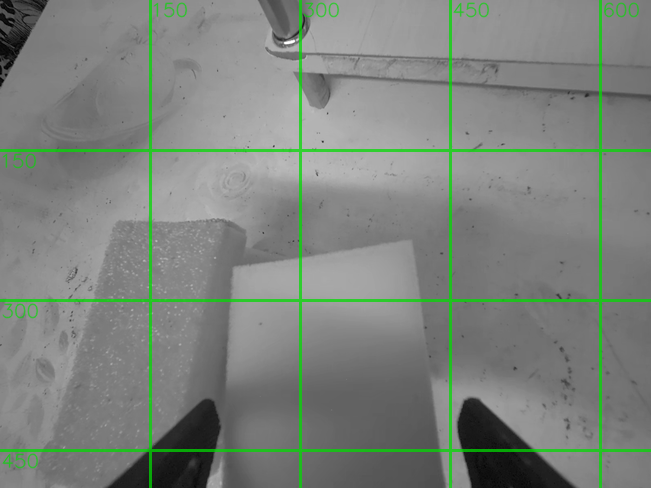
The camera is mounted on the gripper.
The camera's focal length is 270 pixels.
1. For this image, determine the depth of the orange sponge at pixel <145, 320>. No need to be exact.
13 cm
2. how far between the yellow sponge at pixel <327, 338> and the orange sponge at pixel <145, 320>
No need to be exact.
9 cm
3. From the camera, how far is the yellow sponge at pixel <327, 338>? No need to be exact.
9 cm
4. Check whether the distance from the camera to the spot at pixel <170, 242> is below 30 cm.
yes
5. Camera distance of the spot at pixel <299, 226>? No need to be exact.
25 cm
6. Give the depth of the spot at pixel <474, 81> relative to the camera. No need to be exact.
17 cm
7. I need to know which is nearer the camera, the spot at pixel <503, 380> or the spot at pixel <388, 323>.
the spot at pixel <388, 323>
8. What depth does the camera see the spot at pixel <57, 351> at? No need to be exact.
30 cm
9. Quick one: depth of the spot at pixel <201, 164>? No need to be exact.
30 cm
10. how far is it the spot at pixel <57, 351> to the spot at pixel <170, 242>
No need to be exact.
28 cm
